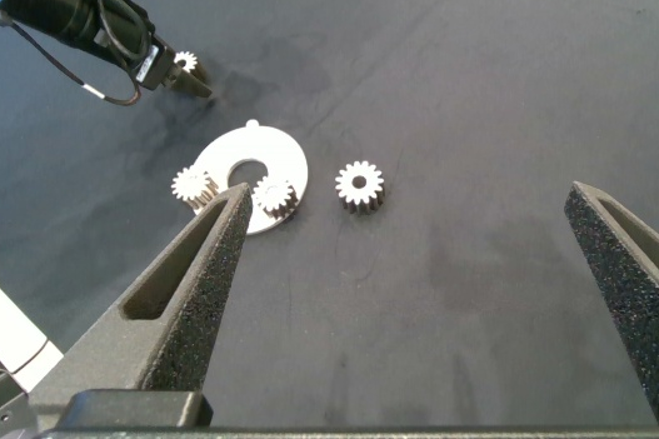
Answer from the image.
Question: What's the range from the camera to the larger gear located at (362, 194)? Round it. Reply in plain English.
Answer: I'd estimate 0.42 metres.

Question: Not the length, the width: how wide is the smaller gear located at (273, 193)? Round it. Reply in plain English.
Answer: Maybe 0.05 metres.

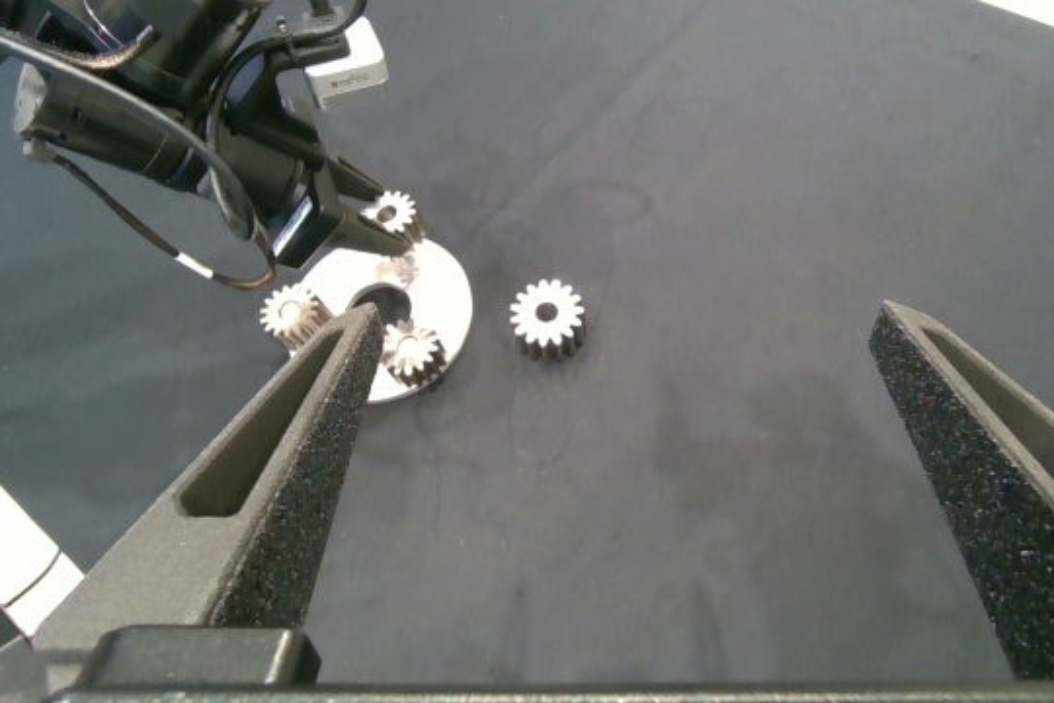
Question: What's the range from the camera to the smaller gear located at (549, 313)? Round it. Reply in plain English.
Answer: I'd estimate 0.44 metres.

